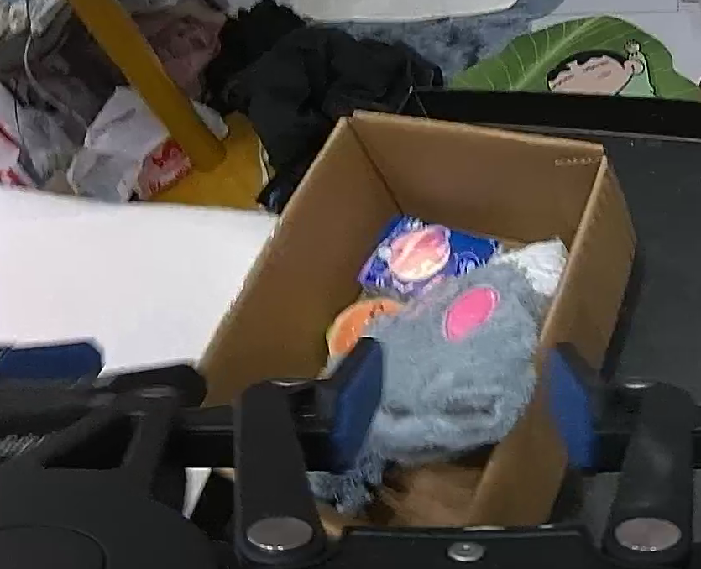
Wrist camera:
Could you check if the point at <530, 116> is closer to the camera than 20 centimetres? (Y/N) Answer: N.
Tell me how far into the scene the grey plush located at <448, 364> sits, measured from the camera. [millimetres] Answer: 232 millimetres.
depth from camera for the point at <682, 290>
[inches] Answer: 12.0 inches.
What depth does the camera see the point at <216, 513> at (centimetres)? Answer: 33.8 centimetres.
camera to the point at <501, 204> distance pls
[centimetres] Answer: 33.3 centimetres.
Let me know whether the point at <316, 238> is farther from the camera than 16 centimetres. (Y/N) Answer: Y.
